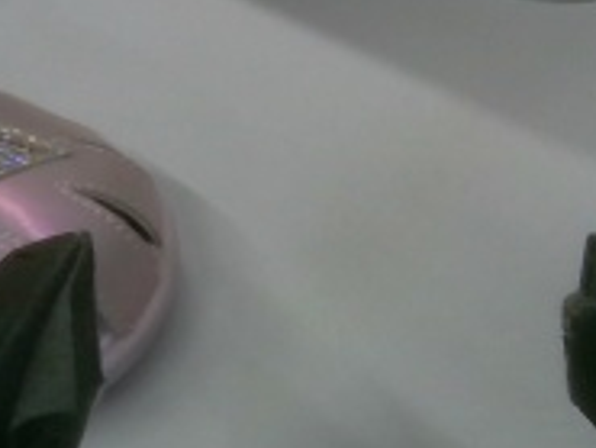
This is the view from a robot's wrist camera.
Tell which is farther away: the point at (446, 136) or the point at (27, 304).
The point at (446, 136)

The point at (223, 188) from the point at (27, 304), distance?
4.4 inches

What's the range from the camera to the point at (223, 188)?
7.2 inches

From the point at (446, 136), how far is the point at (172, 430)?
4.0 inches

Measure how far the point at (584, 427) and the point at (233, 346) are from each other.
2.9 inches

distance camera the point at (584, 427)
5.6 inches

